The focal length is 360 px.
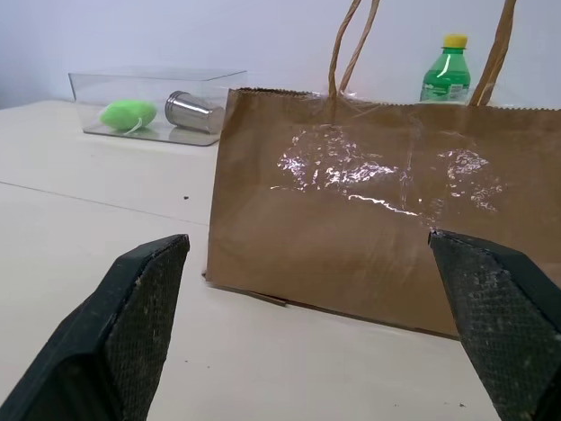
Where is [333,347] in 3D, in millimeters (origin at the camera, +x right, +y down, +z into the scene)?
(30, 77, 200)

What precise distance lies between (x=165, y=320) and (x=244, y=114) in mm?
183

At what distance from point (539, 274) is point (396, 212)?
0.15m

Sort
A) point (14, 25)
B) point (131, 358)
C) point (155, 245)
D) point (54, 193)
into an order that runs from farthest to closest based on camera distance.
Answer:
1. point (14, 25)
2. point (54, 193)
3. point (155, 245)
4. point (131, 358)

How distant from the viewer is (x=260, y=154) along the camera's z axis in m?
0.24

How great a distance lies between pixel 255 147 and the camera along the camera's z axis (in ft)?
0.80

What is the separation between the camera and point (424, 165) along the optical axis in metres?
0.22

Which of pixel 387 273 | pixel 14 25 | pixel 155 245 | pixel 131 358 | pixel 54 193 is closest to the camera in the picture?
pixel 131 358

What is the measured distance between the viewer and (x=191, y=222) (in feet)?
1.07

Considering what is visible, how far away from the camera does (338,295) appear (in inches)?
8.87

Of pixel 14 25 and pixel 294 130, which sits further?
pixel 14 25

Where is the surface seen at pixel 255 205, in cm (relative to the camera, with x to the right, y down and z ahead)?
(-1.6, -0.3, 23.9)

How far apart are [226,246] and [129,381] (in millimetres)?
176

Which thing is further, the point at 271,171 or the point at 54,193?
the point at 54,193

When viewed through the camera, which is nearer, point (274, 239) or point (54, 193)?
point (274, 239)

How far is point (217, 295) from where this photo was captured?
0.24m

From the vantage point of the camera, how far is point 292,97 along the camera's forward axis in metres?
0.24

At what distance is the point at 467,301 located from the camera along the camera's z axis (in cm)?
8.4

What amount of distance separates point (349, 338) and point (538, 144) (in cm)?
15.8

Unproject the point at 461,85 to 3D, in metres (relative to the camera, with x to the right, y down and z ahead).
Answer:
(0.261, -0.181, 0.513)

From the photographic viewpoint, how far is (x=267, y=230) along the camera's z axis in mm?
234

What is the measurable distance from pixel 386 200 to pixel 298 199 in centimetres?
5.5
